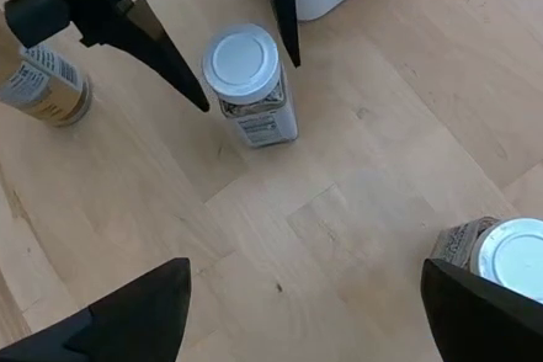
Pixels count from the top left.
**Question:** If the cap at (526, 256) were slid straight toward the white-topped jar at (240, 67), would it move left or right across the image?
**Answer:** left

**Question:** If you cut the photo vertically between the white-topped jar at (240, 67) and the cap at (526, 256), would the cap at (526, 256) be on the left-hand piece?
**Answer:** no

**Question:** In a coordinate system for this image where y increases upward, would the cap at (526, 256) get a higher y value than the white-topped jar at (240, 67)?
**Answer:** no

